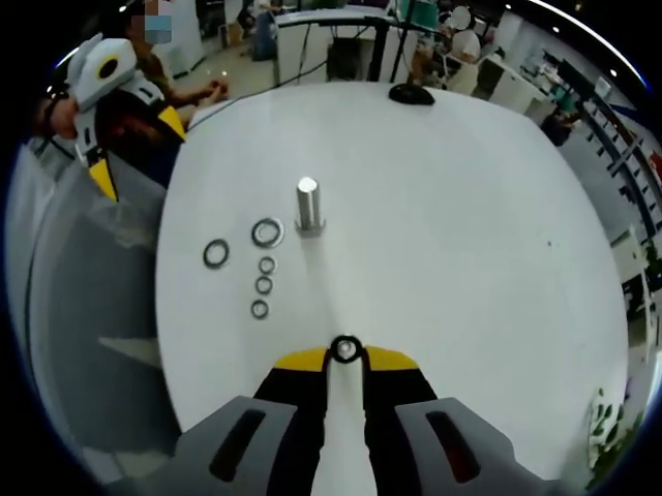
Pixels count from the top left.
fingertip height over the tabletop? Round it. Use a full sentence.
To bring its tips level with the tabletop, the hand must descend 0.07 metres.
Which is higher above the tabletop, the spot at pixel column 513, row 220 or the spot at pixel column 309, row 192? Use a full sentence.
Of the spot at pixel column 513, row 220 and the spot at pixel column 309, row 192, the spot at pixel column 309, row 192 is higher.
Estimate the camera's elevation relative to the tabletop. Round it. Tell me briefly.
The camera is 0.20 metres above the tabletop.
